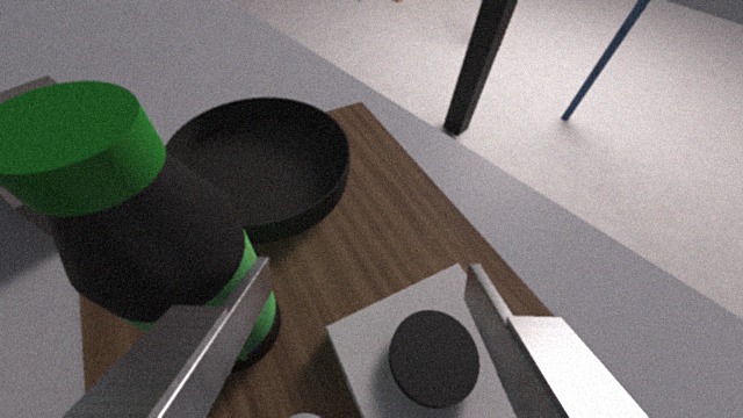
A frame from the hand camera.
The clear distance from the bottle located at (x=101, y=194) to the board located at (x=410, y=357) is 0.026 m.
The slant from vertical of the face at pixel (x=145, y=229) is 21°.
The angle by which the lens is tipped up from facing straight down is 37°.
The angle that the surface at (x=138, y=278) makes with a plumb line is 21°.
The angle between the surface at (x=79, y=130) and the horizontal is 0°.
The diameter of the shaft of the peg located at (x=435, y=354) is 0.044 m.
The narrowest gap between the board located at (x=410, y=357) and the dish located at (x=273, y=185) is 0.068 m.
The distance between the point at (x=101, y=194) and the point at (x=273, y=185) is 0.173 m.
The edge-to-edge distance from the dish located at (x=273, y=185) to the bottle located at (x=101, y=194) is 0.028 m.
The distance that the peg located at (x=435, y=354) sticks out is 0.008 m.
